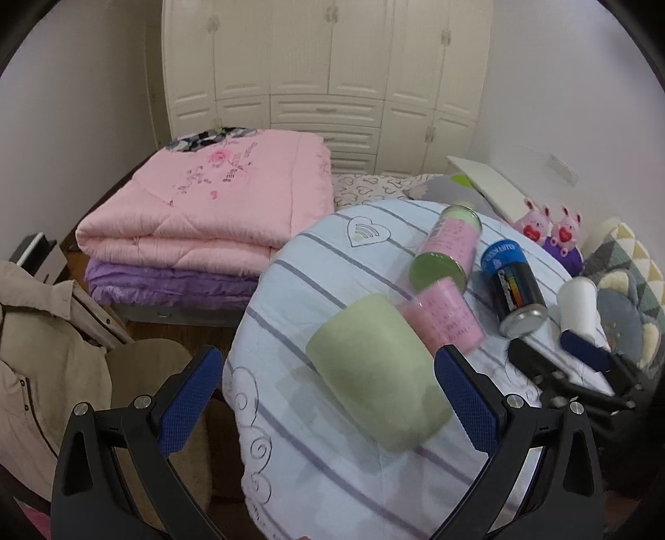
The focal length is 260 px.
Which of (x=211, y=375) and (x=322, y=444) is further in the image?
(x=322, y=444)

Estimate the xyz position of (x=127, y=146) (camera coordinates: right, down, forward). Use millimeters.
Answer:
(-2316, -1483, 2010)

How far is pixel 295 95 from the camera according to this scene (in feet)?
4.701

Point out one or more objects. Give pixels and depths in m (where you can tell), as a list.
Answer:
- pale green cup (376, 366): 0.151 m
- round striped table (316, 457): 0.155 m
- beige coat (38, 353)

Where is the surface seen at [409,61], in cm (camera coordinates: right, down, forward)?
(56.5, -145.9, 124.2)

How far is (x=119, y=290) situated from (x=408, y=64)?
2.079 m

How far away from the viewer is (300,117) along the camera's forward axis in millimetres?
1553

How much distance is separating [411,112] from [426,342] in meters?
1.891

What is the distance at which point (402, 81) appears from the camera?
135.8 cm

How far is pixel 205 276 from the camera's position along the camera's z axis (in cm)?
73.4

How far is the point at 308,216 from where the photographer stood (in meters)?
0.756

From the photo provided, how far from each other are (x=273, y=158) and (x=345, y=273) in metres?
0.834

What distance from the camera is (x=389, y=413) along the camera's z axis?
0.455 ft

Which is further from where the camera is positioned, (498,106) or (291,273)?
(498,106)

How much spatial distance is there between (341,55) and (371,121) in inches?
21.82

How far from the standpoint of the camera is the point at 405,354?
0.156 metres

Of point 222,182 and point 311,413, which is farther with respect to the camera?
point 222,182

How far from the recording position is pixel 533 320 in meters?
0.207
